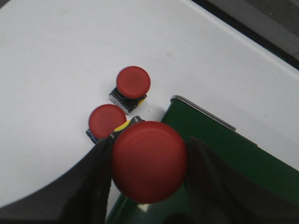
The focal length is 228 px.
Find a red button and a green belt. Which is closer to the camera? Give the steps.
Red button: at (148, 161), depth ≈ 11.1 cm
Green belt: at (234, 152), depth ≈ 25.8 cm
Comparison: 11.1 < 25.8
Closer to the camera: red button
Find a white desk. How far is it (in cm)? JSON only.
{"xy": [56, 61], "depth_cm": 31.4}
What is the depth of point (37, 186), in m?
0.266
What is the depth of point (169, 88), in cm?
34.1
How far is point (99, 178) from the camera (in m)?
0.093
